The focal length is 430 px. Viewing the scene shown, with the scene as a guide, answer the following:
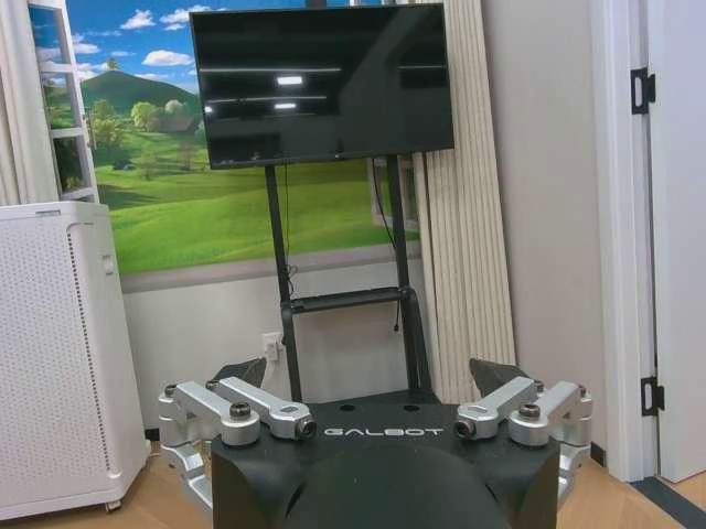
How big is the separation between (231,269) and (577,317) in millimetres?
1403

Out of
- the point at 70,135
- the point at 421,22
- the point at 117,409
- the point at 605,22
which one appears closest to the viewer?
the point at 605,22

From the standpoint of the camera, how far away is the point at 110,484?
143.3cm

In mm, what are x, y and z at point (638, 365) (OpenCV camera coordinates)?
(902, 302, 1324)

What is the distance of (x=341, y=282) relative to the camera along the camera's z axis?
198.3 cm

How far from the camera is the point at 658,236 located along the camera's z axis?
1.270 metres

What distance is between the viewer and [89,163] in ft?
5.956

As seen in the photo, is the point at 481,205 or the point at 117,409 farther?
the point at 481,205

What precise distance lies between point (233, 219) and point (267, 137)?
17.39 inches

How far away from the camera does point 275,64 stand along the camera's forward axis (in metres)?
1.600

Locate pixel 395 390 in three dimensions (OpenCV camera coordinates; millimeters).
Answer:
(231, 587, 2060)

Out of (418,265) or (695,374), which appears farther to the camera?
(418,265)

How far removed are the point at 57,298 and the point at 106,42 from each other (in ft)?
3.676

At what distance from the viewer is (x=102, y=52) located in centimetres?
177.8

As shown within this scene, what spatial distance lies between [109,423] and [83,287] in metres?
0.465

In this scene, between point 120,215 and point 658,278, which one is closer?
point 658,278

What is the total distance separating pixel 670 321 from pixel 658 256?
19.8 centimetres

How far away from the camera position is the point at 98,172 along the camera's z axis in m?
1.823

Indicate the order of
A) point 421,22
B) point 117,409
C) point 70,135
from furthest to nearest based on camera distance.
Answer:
point 70,135 → point 421,22 → point 117,409

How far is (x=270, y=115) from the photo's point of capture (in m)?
1.620

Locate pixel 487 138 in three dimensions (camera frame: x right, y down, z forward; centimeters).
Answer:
(59.8, -55.5, 183.8)

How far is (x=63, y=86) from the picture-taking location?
1.775 m

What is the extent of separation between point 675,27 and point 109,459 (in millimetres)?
2168
